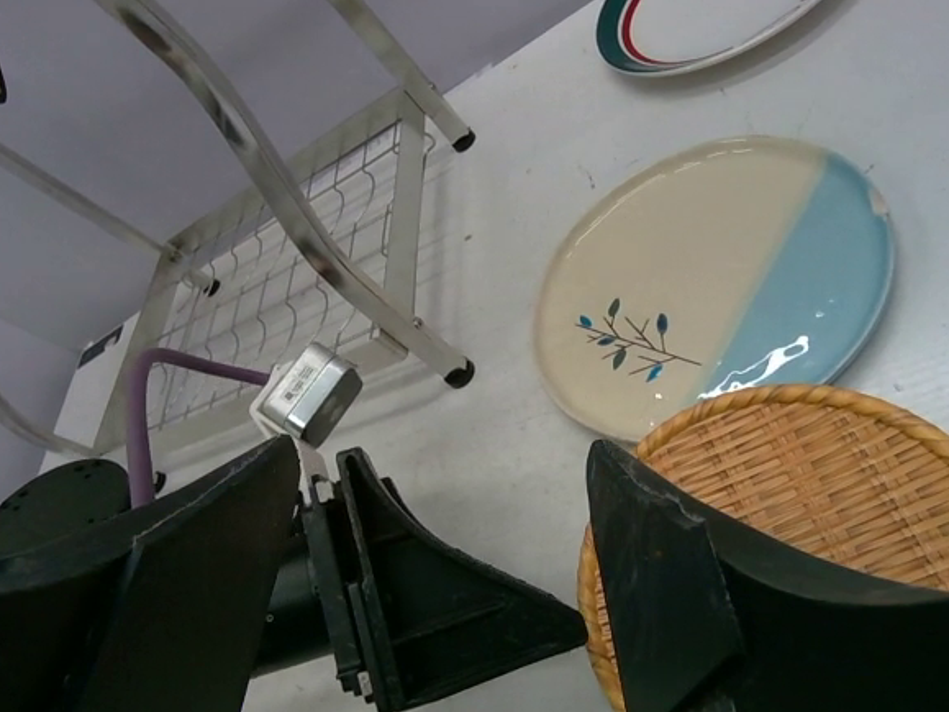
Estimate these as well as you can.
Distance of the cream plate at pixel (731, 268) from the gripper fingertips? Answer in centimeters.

27.8

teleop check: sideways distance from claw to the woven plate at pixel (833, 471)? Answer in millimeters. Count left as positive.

-166

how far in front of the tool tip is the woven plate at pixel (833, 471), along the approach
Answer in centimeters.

6.6

